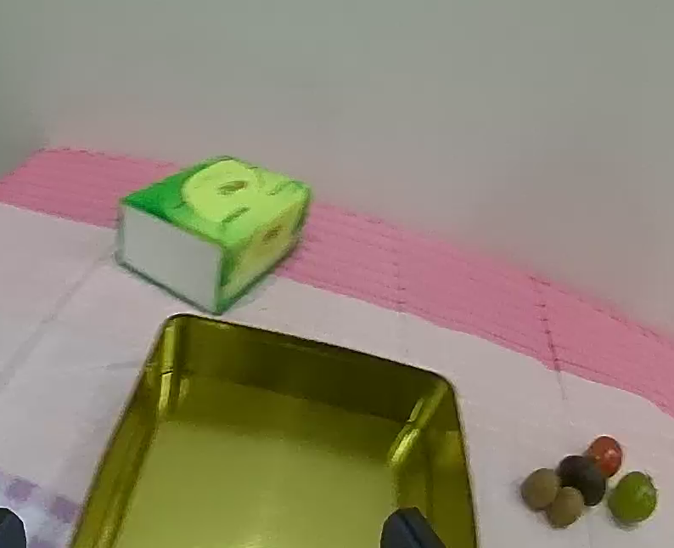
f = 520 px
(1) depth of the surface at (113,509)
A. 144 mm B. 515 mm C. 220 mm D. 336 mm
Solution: C
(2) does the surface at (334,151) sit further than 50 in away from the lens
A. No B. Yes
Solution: A
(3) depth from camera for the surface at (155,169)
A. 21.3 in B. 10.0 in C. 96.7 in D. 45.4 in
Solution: A
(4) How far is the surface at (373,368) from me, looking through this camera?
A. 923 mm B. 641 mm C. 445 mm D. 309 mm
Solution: D
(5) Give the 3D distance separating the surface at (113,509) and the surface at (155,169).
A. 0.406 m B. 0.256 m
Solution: A
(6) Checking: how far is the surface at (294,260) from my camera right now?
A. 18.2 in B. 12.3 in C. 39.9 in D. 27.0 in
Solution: A
